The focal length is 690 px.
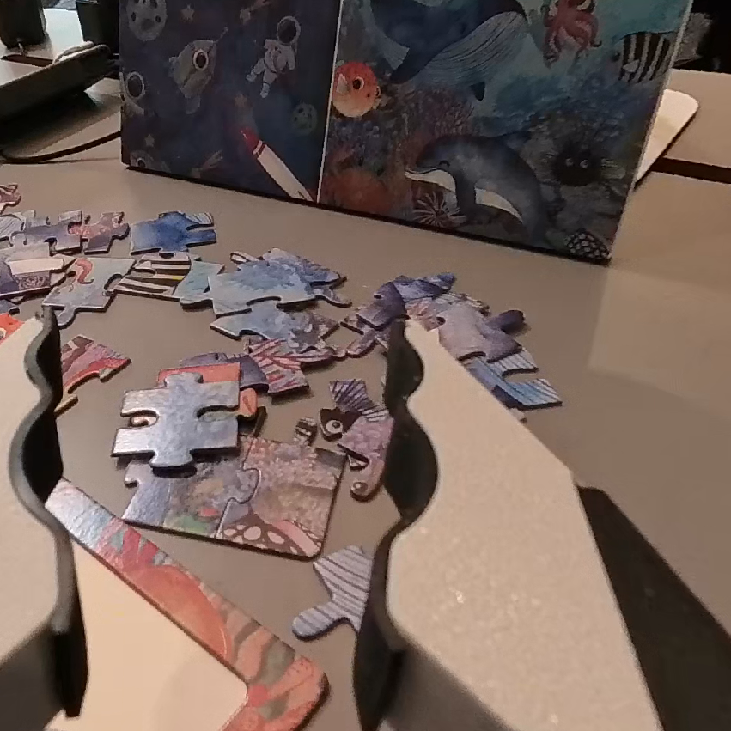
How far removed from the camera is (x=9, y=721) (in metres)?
0.06

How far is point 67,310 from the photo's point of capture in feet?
1.02

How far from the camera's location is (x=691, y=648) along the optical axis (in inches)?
3.02

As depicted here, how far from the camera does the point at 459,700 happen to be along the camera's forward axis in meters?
0.07

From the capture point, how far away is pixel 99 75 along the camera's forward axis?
53.2 centimetres

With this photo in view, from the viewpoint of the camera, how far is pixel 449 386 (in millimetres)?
114

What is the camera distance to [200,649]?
18.6 cm

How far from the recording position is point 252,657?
0.607 feet

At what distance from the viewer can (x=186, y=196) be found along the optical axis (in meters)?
0.41

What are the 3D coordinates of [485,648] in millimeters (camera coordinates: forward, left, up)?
(72, -10, -28)
